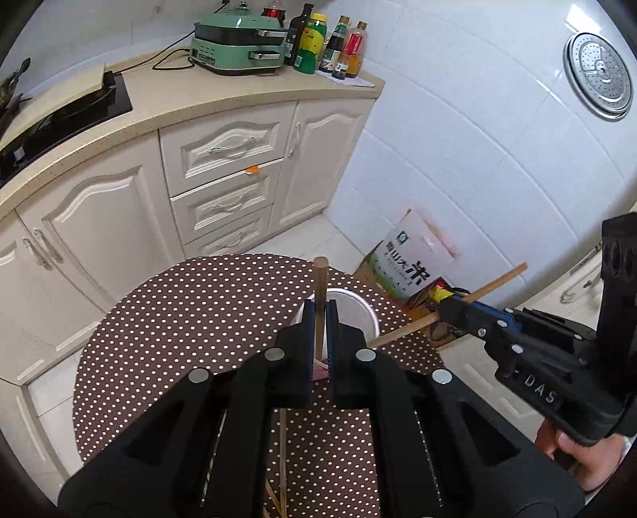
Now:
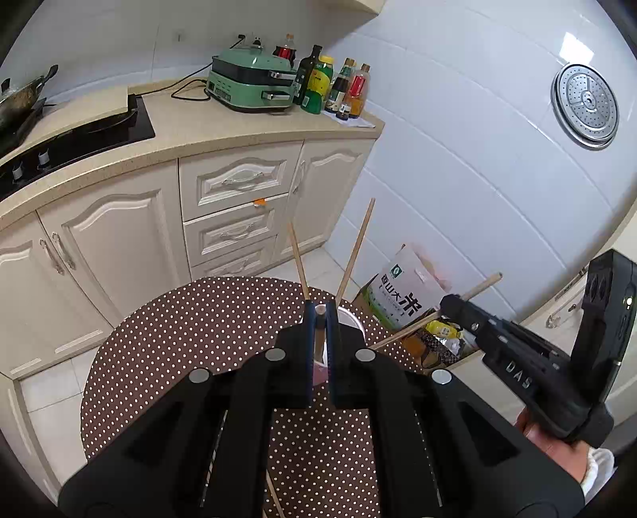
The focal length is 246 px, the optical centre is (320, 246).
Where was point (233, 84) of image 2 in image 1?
[218, 47]
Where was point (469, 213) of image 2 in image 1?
[479, 177]
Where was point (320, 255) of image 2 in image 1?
[321, 222]
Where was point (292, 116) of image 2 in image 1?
[284, 77]
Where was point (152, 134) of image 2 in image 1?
[129, 108]
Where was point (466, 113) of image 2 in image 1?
[473, 72]
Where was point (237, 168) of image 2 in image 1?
[225, 134]
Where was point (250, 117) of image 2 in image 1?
[236, 80]
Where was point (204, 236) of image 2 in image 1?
[194, 211]
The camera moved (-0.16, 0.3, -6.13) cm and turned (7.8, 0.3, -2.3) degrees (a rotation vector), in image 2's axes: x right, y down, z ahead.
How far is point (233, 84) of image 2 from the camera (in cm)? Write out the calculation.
Same point in image 1: (218, 47)
Lens distortion: too large to triangulate
Depth by eye ≈ 59.4 cm
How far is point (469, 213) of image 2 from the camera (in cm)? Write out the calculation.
Same point in image 1: (479, 177)
Lens distortion: too large to triangulate
Depth by eye ≈ 79.6 cm
